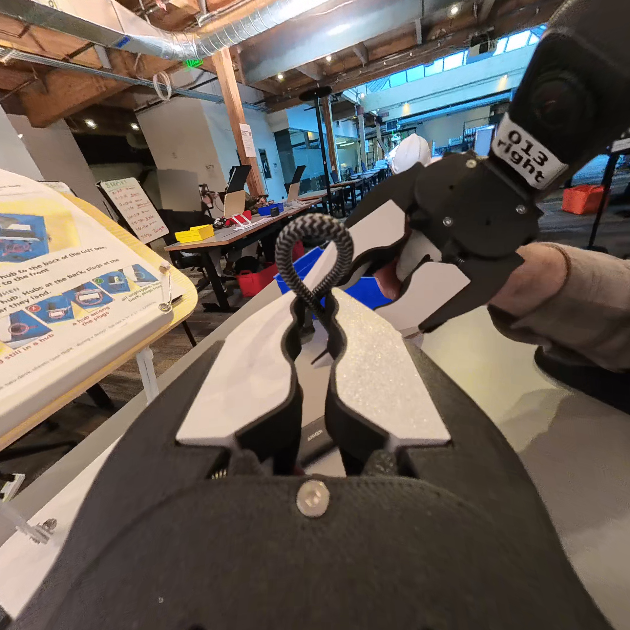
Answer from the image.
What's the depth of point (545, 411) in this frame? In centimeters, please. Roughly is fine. 29 cm
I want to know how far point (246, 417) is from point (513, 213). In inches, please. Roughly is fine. 7 in
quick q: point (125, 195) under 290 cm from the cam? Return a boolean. true
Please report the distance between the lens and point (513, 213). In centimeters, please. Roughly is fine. 15 cm
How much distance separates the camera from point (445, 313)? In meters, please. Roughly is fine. 0.15 m
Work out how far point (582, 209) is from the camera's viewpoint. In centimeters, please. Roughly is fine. 328 cm
